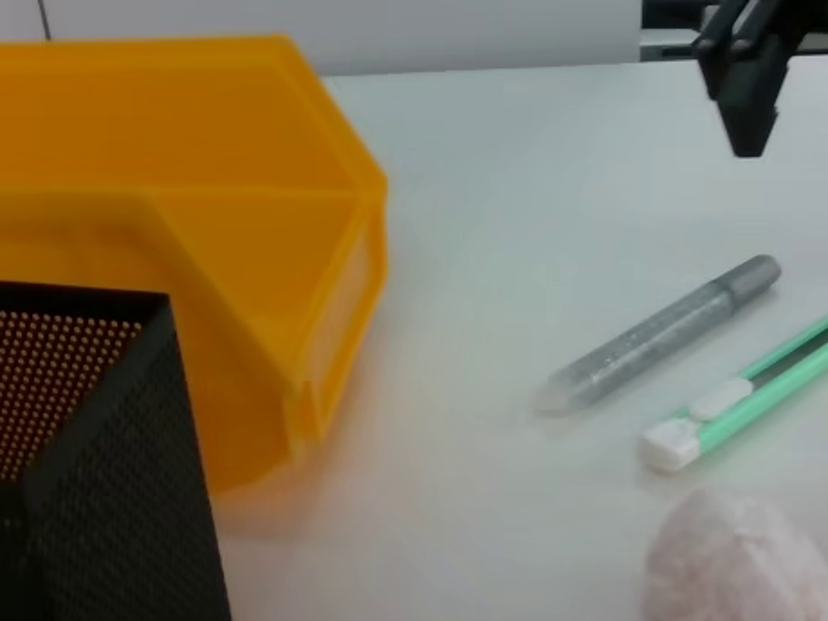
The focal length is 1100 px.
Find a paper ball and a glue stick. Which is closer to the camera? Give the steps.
Paper ball: at (742, 573), depth ≈ 27.0 cm
Glue stick: at (661, 331), depth ≈ 39.6 cm
Compare the depths: 27.0 < 39.6
Answer: paper ball
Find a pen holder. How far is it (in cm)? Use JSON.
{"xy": [4, 506], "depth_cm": 20.7}
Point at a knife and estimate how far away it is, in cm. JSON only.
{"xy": [760, 387], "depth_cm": 36.7}
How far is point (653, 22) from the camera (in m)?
2.282
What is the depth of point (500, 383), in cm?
40.0
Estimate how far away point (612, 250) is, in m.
0.479
